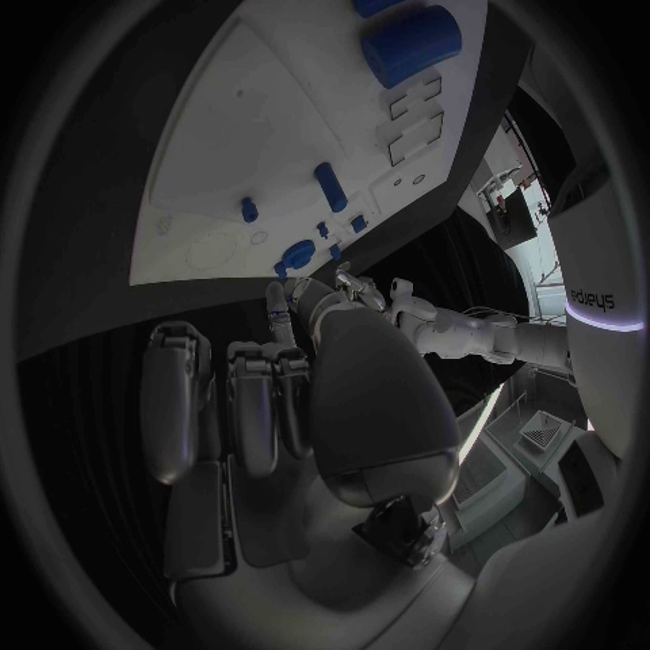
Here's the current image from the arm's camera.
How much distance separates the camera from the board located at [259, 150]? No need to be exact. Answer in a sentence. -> The board located at [259, 150] sits about 10 centimeters away.
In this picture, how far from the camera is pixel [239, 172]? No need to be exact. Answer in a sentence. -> It's about 11 centimeters away.
